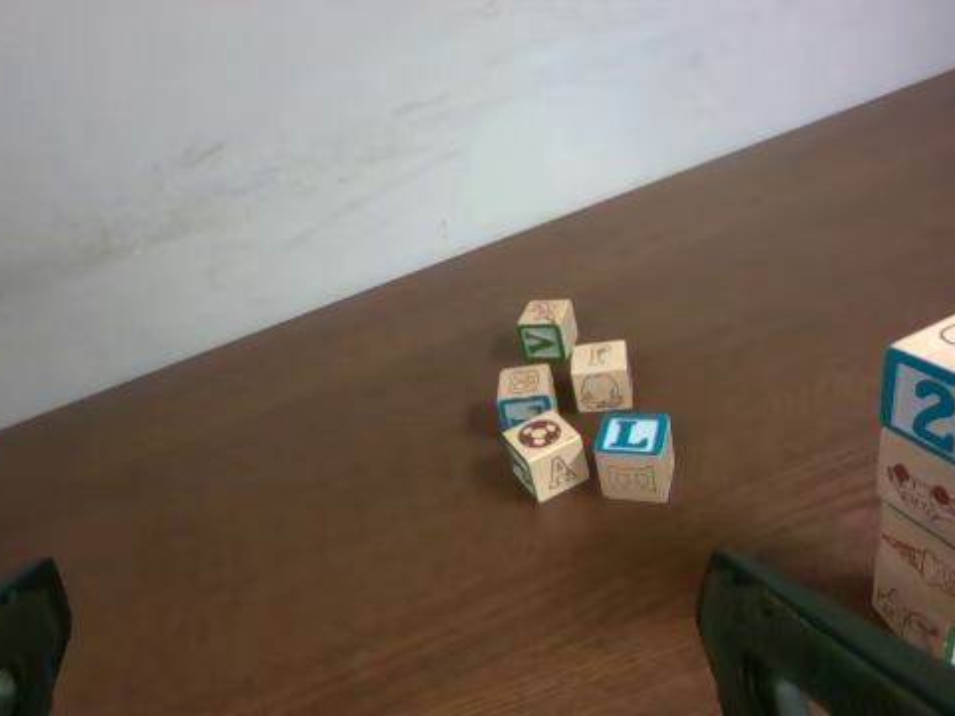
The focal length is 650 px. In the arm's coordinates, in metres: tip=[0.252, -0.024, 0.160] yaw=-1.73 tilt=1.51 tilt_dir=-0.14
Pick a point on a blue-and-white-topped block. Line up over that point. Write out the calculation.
Blue-and-white-topped block: pixel (954, 366)
Where the gripper would land: below the picture
Gap right in the picture ~ 0.136 m
Gap up in the picture ~ 0.076 m
Picture right, in the arm's axes = (cos(yaw), sin(yaw)) = (cos(-1.73), sin(-1.73)) = (-0.159, -0.987)
Picture up, in the arm's axes = (-sin(yaw), cos(yaw)) = (0.987, -0.159)
Move = gap right * picture right + gap up * picture up = 0.136 * (-0.159, -0.987) + 0.076 * (0.987, -0.159) = (0.053, -0.146) m
Goal = tip + move = (0.252, -0.024) + (0.053, -0.146) = (0.305, -0.170) m
Length of the move = sqrt(0.053**2 + (-0.146)**2) = 0.155 m
Lined up already (within 0.02 m)? 0.155 >= 0.02, so no
